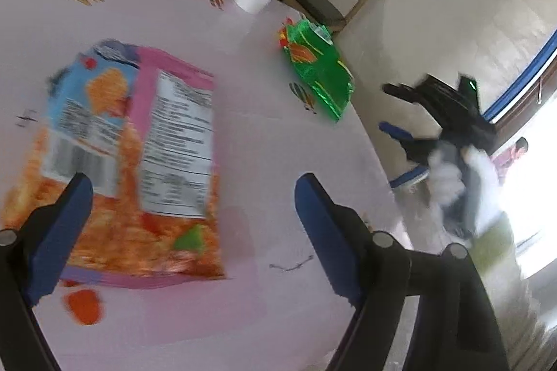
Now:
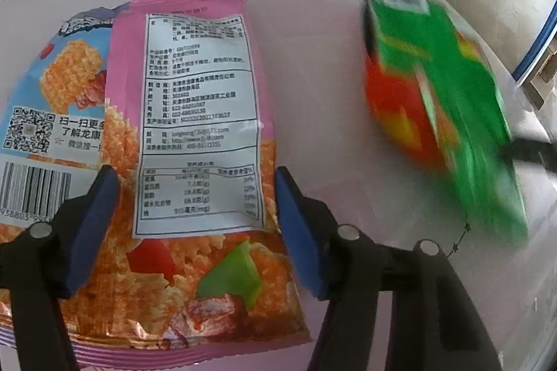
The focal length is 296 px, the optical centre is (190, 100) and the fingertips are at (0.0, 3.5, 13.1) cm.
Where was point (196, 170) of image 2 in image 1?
[174, 179]
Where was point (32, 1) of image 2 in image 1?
[47, 5]
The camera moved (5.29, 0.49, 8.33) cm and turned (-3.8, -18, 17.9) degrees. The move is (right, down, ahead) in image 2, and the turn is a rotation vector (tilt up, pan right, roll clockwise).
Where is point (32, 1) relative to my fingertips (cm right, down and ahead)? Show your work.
Match in image 1: (47, 5)
Lens distortion: significant, but it mostly cancels in the depth
Without the rotation = (47, 5) rotated by (3.8, 18, -17.9) degrees = (124, 25)
Parallax in x = 124 - 32 = 92 px
Pixels from centre = 124 - 190 = -66 px
Depth = (focal length · move right - pixels from centre · move ahead) / parallax = (296 · 5.29 - (-66) · 8.33) / 92 = (1565.84 - (-549.78)) / 92 = 2115.62 / 92 = 23.0 cm
Right of the camera ≈ -14.3 cm
Down from the camera ≈ -9.0 cm
From the fingertips = (right, down, depth) - fingertips = (-14.3, -9.0, 23.0) - (0.0, 3.5, 13.1) = (-14.3, -12.5, 9.9) cm
If I closed now, would that point be between the fingertips? no
